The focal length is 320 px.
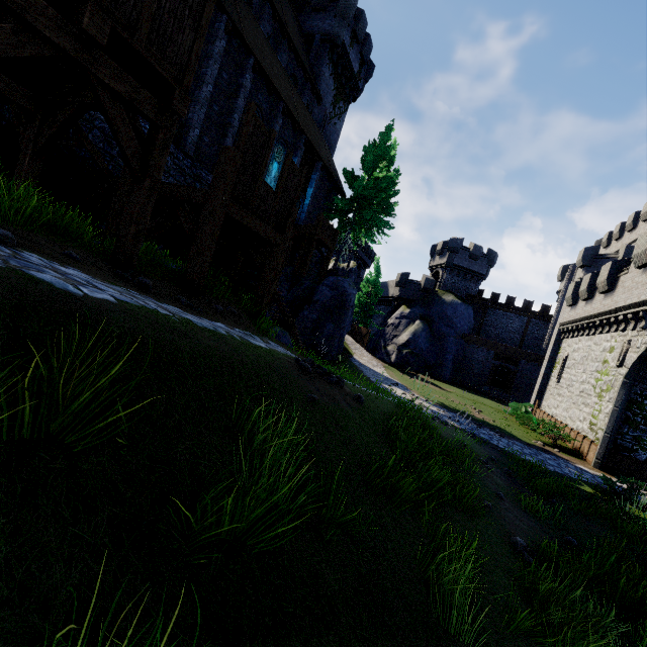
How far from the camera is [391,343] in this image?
3834 cm

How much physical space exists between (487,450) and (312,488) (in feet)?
37.0

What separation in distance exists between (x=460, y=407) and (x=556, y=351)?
1259cm

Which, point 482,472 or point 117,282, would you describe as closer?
point 117,282

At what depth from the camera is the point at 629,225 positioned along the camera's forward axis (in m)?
35.2

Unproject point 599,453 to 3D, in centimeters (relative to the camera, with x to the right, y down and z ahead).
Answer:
(1347, 633, 1577)

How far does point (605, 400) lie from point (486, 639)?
19317mm

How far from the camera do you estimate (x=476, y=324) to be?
142 ft

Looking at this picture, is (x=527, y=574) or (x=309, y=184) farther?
(x=309, y=184)

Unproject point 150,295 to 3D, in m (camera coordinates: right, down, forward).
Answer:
(-2.76, -0.44, 5.14)

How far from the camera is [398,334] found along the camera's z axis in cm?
3872

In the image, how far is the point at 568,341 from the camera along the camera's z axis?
25.6m

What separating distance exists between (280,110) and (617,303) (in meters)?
21.9

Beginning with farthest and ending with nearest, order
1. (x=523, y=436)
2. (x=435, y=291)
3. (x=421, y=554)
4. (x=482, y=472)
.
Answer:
(x=435, y=291), (x=523, y=436), (x=482, y=472), (x=421, y=554)

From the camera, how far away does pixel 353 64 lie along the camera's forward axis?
29203mm

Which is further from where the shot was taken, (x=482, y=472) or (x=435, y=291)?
(x=435, y=291)

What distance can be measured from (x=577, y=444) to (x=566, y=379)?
22.0 feet

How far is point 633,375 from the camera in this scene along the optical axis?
50.4 ft

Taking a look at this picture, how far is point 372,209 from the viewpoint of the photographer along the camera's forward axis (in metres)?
24.3

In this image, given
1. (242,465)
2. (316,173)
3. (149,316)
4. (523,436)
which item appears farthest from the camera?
(316,173)

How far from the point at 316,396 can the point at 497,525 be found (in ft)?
15.2

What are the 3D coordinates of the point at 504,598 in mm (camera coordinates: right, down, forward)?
(2290, 3476, 4082)

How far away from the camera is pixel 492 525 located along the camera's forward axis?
6016mm
